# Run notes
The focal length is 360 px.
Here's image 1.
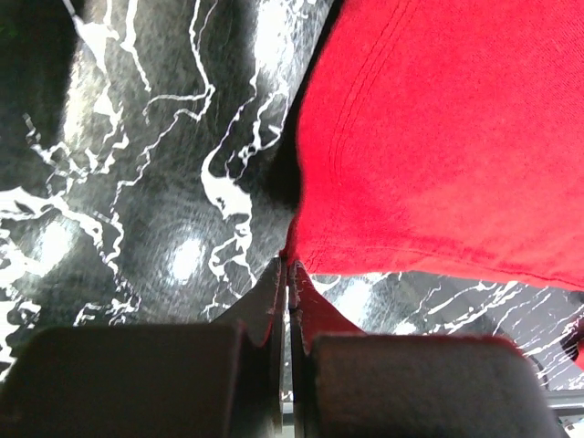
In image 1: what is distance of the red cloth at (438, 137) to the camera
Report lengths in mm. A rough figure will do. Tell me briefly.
About 157 millimetres.

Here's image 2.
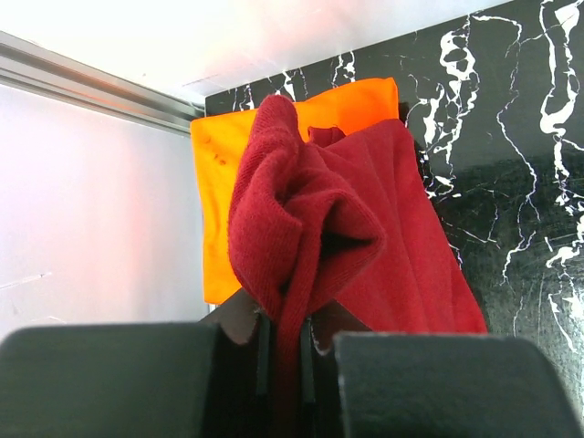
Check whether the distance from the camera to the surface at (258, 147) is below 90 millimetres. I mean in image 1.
No

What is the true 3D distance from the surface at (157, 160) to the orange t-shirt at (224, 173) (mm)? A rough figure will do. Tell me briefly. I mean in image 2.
Just about 103 millimetres.

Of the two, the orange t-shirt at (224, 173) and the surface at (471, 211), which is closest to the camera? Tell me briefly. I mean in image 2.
The surface at (471, 211) is the nearer one.

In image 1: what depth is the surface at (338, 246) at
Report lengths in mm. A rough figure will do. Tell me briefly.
Close to 184 millimetres.

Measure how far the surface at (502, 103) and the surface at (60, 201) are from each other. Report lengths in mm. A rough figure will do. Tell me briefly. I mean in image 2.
I'd say 386 millimetres.

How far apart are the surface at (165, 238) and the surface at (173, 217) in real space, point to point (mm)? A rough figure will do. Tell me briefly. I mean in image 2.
That's roughly 27 millimetres.

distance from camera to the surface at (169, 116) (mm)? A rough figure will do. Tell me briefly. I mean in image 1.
Around 123 millimetres.

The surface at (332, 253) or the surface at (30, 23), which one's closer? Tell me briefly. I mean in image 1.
Should be the surface at (30, 23).

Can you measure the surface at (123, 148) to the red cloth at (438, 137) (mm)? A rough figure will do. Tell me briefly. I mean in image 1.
I get 129 millimetres.

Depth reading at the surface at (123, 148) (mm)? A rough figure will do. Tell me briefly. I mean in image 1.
Close to 126 millimetres.

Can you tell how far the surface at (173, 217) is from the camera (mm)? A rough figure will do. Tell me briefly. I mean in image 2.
About 433 millimetres from the camera.

